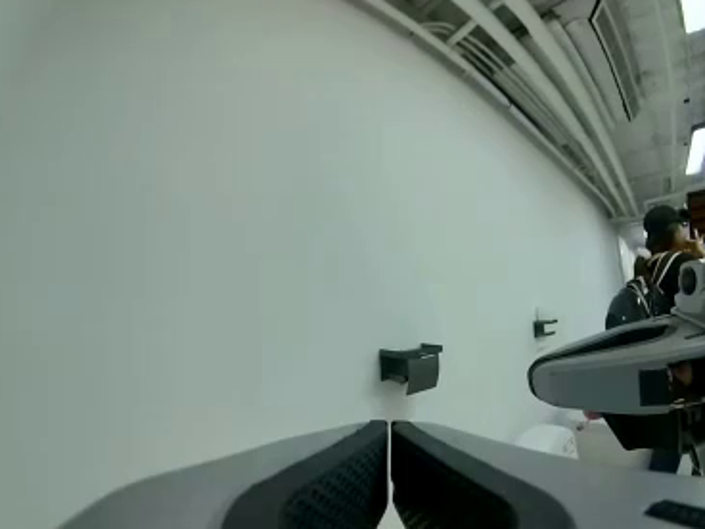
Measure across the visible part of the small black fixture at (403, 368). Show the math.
True size ~ 17.5 cm
Endpoints: (380, 368), (439, 368)
Apparent size = 439 - 380 = 59 px
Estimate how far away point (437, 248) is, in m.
1.061
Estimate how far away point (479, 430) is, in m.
1.116
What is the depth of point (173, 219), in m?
0.536
